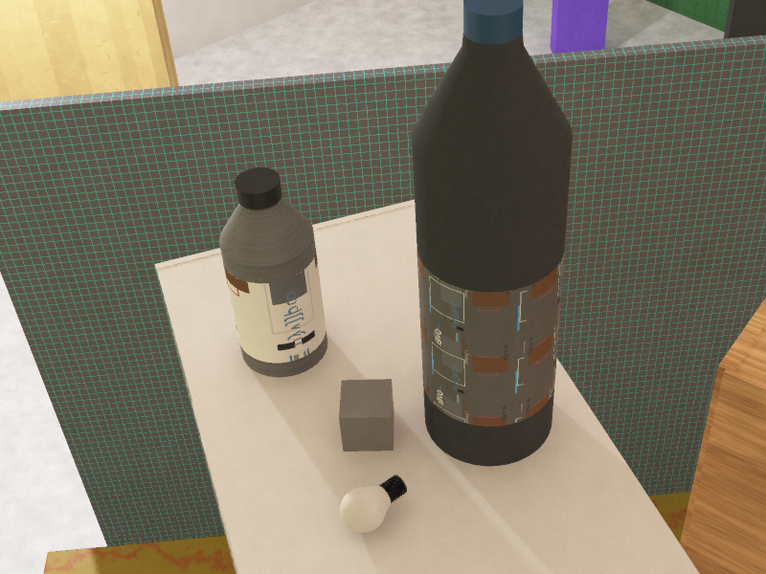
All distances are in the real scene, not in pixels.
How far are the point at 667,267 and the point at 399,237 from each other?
69.9 cm

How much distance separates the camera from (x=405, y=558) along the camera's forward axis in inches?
25.71

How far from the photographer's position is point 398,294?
0.837 meters

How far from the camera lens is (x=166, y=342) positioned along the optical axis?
59.06 inches

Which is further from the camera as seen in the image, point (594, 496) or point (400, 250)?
point (400, 250)

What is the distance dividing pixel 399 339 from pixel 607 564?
0.780 ft

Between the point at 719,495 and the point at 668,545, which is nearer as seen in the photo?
the point at 668,545

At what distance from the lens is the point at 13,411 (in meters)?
2.726

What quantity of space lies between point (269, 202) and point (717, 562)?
0.501 m

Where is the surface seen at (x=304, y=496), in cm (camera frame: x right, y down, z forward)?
(-5.1, 13.7, 69.3)

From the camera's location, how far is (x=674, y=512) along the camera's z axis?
144.2 centimetres

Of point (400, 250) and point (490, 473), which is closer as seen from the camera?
point (490, 473)

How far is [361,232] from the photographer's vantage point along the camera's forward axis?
0.898 metres

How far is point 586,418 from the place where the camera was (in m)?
0.729

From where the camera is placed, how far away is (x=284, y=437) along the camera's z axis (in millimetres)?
732

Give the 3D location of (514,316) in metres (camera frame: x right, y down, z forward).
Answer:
(0.076, 0.017, 0.614)

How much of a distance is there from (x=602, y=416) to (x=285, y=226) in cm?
107.9
